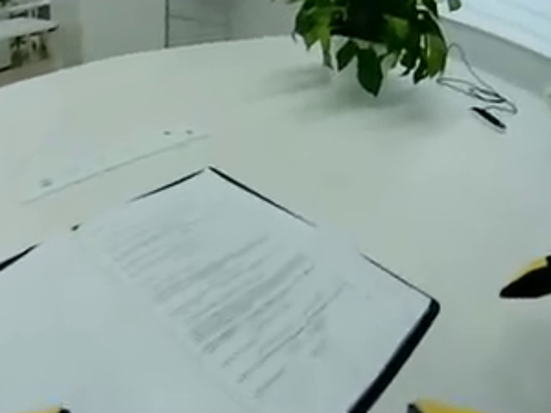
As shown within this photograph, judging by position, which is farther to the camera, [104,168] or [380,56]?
[380,56]

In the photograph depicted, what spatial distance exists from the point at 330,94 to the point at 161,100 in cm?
35.8

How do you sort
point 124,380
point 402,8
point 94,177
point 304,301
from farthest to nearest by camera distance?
1. point 402,8
2. point 94,177
3. point 304,301
4. point 124,380

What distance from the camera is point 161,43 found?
2.887 m

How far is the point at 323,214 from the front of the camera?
433mm

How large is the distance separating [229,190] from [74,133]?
12.08 inches

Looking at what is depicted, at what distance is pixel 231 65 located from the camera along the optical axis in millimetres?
962

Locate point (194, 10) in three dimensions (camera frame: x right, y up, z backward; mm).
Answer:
(-689, 1784, -3136)

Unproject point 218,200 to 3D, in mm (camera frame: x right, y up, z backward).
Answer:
(-62, 7, -421)

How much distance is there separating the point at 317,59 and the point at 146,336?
3.427 feet

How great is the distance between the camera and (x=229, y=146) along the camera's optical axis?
55.0 centimetres

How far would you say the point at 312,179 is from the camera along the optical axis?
0.497 m

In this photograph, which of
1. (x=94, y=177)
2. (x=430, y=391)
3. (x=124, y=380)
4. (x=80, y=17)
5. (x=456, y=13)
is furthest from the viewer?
(x=80, y=17)

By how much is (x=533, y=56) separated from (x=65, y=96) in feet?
7.477

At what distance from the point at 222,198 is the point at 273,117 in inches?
11.44

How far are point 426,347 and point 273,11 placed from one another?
2.878m

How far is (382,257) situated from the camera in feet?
1.261

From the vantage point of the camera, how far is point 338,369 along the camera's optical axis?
0.846 ft

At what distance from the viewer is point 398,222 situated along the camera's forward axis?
0.440 m

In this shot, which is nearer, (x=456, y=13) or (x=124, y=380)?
(x=124, y=380)

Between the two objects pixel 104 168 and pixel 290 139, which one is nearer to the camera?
pixel 104 168

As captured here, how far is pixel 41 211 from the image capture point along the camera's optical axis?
0.384 metres

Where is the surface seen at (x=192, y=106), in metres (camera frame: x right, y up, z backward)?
(-0.147, 0.184, -0.678)
